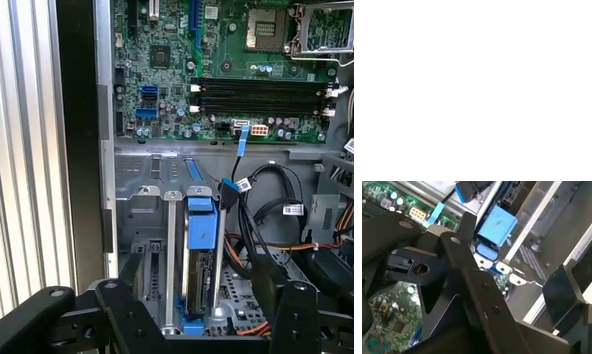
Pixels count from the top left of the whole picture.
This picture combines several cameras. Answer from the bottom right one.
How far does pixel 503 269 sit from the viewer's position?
0.210 metres

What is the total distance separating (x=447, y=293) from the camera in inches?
3.80

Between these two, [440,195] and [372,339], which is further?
[372,339]

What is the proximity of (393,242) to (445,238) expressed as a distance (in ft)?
0.081

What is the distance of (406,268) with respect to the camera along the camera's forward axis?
101 millimetres

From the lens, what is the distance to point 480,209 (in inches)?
7.96

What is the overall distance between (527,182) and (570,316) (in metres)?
0.114

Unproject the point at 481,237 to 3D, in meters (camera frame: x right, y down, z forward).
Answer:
(0.004, -0.024, 0.204)

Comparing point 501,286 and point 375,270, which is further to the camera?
point 501,286

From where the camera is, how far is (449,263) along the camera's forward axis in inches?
3.87

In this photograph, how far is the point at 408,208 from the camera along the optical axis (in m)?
0.331

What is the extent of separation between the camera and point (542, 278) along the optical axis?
9.09 inches

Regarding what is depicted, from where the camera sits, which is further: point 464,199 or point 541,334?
point 464,199

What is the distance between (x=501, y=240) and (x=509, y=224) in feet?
0.046

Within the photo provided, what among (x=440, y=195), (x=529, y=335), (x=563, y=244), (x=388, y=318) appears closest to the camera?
(x=529, y=335)

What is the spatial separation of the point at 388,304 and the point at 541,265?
23.4 centimetres

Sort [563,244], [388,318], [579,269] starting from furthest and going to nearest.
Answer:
[388,318] > [563,244] > [579,269]

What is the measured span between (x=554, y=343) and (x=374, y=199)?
313 mm

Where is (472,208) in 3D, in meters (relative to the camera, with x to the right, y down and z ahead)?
(-0.006, -0.082, 0.345)

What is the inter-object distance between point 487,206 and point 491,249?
0.035 meters

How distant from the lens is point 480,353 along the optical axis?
71mm

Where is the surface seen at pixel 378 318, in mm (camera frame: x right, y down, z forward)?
(-145, 76, 395)

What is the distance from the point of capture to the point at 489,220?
0.640 ft
